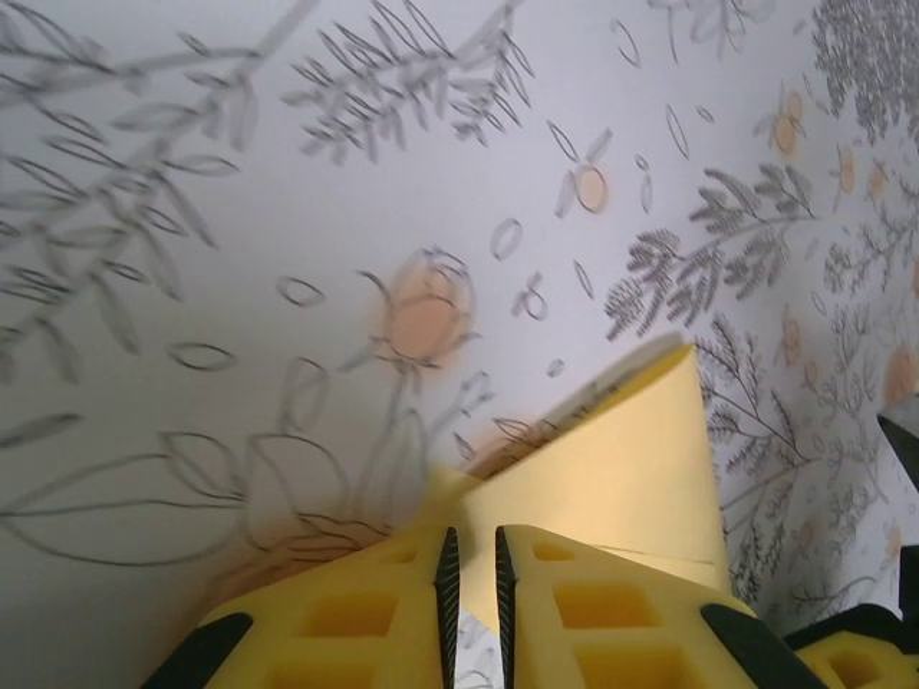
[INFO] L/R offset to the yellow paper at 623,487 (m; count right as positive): 0.033
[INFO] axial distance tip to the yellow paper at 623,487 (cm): 2.7
